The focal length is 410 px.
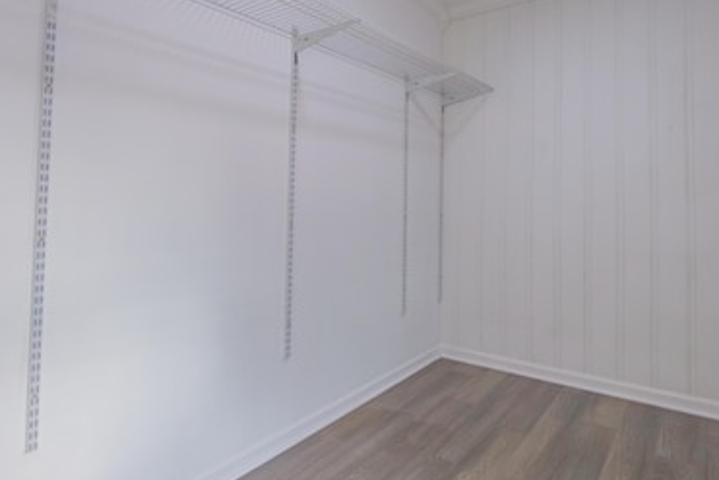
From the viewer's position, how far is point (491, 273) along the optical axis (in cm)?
257

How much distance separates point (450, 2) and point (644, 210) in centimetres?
180

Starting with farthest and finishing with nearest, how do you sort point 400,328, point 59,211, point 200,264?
point 400,328
point 200,264
point 59,211

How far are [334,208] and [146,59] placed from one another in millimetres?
943

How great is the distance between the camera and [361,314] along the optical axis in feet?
7.51

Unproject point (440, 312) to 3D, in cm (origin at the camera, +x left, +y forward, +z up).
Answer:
(-59, 283, -48)

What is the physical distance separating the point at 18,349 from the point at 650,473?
2.09 meters

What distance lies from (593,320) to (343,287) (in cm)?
138

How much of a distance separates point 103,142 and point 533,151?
200 cm

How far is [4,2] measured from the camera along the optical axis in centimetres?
125

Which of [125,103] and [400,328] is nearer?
[125,103]

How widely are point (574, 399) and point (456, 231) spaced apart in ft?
3.97

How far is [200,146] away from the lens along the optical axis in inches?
64.4

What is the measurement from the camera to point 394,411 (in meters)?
2.21

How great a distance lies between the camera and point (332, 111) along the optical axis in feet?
6.72

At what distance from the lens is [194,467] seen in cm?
174

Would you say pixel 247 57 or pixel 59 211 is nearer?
pixel 59 211

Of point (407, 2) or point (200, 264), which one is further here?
point (407, 2)

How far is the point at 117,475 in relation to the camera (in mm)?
1573

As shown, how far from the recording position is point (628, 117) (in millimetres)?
1885

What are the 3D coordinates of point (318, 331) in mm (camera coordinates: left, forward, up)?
(143, 2096, -409)

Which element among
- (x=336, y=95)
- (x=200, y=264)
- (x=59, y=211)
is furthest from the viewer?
(x=336, y=95)

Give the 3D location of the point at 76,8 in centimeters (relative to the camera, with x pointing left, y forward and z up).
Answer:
(77, 134, 68)
